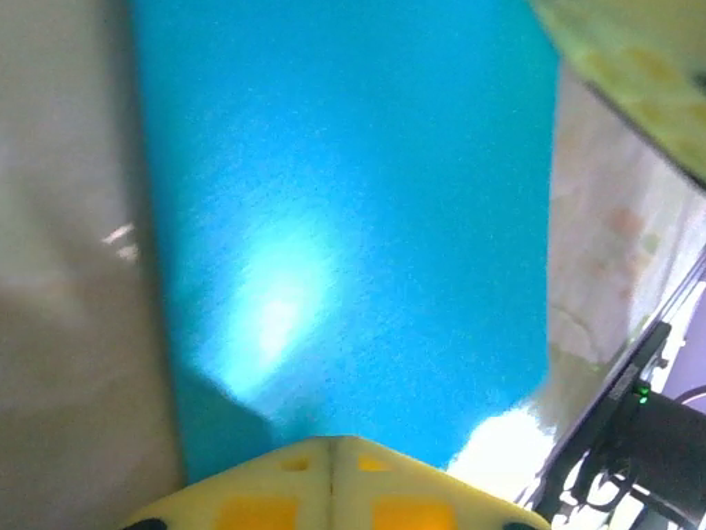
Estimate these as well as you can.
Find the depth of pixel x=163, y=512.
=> roughly 6.6 centimetres
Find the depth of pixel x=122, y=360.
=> roughly 6.1 centimetres
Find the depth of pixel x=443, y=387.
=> roughly 13.7 centimetres
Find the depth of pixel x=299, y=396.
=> roughly 9.0 centimetres
